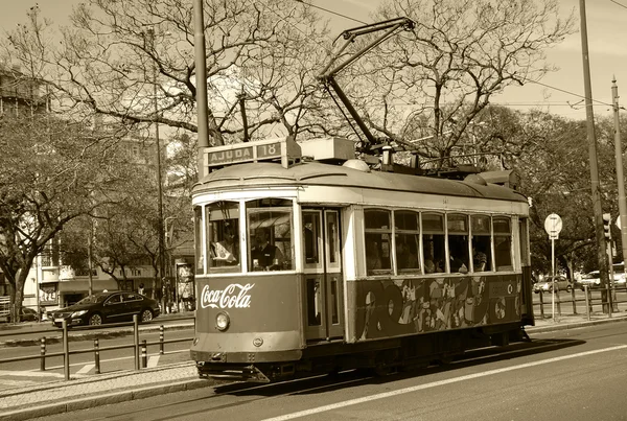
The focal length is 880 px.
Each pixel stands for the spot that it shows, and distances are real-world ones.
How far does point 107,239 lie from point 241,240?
44.9 m

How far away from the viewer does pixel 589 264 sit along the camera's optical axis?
7438 cm

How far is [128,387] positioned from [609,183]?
4946 centimetres

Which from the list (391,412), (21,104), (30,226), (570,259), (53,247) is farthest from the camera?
(570,259)

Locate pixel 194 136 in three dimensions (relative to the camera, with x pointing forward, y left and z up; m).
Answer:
(20.84, 2.80, 1.75)

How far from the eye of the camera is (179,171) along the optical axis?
53469 mm

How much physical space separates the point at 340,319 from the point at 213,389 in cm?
227

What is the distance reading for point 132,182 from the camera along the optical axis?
4144 cm

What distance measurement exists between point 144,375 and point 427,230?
16.9 feet

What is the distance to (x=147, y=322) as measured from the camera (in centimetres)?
3656

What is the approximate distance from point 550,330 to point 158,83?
11.1 m

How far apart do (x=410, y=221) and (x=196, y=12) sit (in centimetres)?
498

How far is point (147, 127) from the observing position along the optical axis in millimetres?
18516

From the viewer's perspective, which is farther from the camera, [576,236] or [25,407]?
[576,236]

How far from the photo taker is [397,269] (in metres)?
12.9

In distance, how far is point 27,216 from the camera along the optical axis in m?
44.7

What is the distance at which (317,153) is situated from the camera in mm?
13289

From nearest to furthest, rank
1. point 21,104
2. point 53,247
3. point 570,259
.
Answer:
point 21,104 → point 53,247 → point 570,259

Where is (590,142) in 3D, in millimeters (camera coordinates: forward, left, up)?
(26547, -8350, 2044)

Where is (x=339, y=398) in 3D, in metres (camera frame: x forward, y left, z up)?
(10.93, -0.32, -2.33)

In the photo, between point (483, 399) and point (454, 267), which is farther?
point (454, 267)

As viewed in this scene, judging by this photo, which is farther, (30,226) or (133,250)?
(133,250)

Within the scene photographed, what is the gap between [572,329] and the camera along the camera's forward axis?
2212 centimetres
